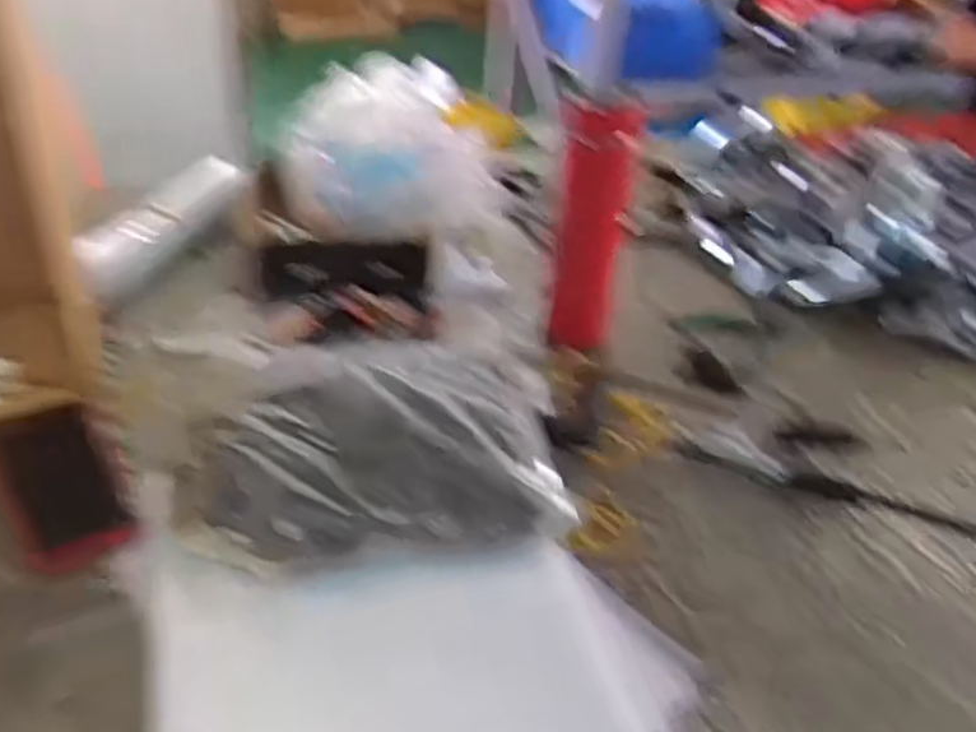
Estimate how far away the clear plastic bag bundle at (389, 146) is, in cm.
90.7
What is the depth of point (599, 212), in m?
0.74
